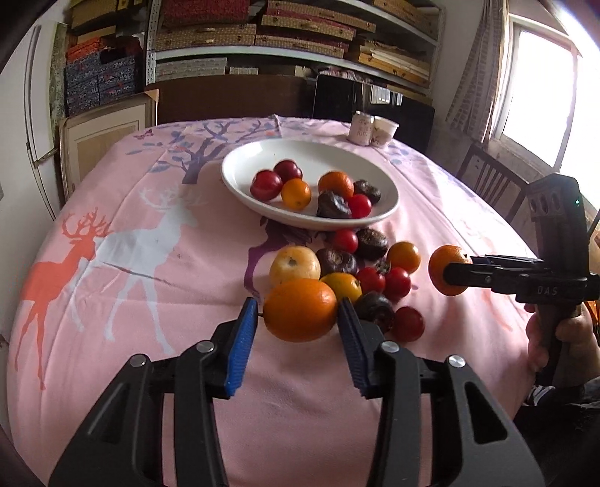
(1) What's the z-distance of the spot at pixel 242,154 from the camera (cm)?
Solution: Approx. 33.9cm.
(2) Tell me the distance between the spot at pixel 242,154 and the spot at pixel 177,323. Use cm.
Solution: Approx. 27.6cm.
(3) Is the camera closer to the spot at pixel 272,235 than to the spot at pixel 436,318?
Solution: No.
